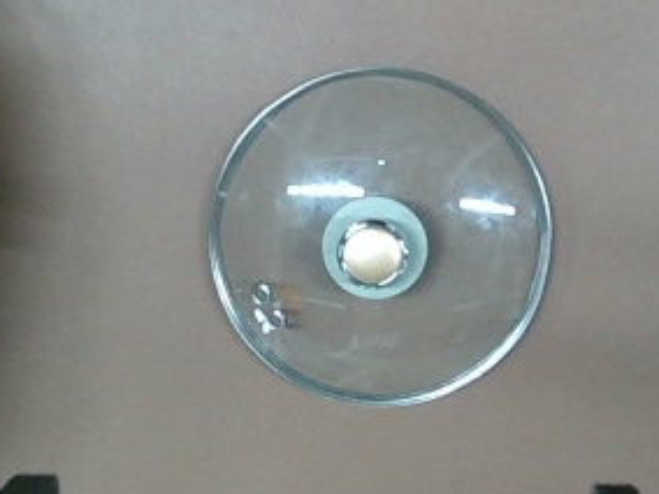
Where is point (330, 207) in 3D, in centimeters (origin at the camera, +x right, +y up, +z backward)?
(0.2, 2.8, -63.8)

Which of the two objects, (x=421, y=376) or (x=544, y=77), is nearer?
(x=544, y=77)

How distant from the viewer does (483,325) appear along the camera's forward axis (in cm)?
64.0

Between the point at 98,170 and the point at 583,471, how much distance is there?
411mm

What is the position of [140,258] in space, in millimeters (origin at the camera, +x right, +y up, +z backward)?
(-135, -8, -659)

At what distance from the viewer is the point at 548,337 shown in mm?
639

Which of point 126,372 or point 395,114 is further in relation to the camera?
point 126,372

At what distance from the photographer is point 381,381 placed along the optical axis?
0.654 metres

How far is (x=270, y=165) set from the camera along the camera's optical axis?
25.13 inches

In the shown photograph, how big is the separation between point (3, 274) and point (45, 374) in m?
0.079

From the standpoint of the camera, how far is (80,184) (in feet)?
2.149

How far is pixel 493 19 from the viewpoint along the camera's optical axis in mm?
608

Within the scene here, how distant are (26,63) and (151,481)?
31.8 centimetres

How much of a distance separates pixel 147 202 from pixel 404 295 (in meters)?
0.196

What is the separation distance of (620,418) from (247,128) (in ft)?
1.108

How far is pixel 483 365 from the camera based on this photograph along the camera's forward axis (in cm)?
64.3

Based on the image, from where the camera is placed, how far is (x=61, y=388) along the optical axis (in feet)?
2.232

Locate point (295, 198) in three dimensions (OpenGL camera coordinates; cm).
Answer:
(-2.3, 3.5, -64.0)

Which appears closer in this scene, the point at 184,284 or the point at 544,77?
the point at 544,77

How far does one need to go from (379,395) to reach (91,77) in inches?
12.05

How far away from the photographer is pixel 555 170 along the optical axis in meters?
0.620
